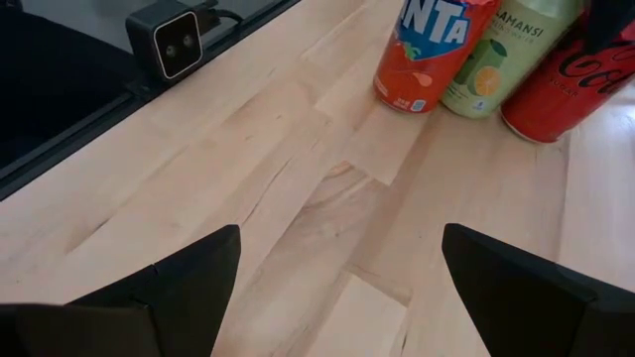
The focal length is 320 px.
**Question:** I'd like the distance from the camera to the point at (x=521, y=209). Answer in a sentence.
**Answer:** Seen from the camera, the point at (x=521, y=209) lies at a depth of 0.267 m.

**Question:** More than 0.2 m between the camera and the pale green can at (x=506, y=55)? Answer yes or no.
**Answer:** yes

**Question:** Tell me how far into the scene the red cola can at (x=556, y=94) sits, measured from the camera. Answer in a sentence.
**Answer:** The red cola can at (x=556, y=94) lies at roughly 0.273 m from the camera.

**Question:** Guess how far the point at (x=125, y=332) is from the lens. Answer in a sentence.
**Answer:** The depth of the point at (x=125, y=332) is 0.053 m.

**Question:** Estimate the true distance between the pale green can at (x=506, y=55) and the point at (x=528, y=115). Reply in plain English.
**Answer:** Straight-line distance, the pale green can at (x=506, y=55) to the point at (x=528, y=115): 0.076 m.

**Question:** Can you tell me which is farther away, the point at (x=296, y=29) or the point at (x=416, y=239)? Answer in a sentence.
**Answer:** As for the point at (x=296, y=29) and the point at (x=416, y=239), the farther away is the point at (x=296, y=29).

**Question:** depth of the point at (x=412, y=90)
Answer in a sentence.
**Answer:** The depth of the point at (x=412, y=90) is 0.276 m.

